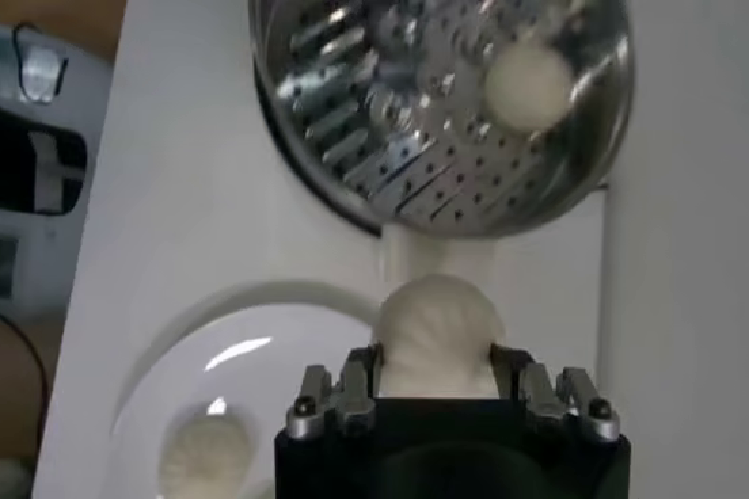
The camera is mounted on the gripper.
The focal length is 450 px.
[INFO] the small round off-white dough bun seen at x=529, y=76 real width: 7.4 centimeters
